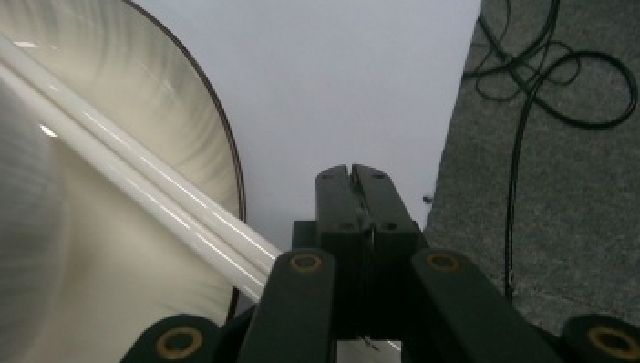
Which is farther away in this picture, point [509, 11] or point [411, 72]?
point [509, 11]

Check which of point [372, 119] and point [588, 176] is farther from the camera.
point [588, 176]

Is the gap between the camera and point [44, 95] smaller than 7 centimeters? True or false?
false

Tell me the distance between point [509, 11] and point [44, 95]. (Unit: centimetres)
102.3 centimeters

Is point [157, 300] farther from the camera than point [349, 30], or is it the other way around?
point [349, 30]

